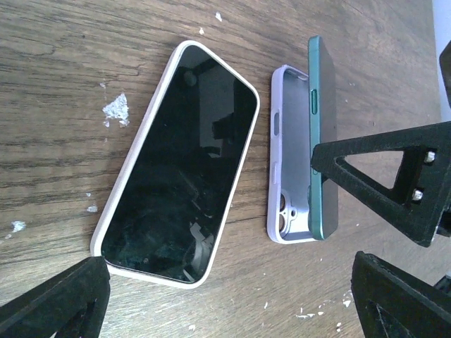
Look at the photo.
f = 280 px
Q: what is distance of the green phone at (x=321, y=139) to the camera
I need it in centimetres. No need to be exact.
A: around 19 cm
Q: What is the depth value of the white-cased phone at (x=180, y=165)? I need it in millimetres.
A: around 171 mm
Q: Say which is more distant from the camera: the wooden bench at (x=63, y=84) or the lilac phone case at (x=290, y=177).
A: the lilac phone case
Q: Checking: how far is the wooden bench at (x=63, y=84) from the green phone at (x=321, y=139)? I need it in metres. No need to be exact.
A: around 0.16 m
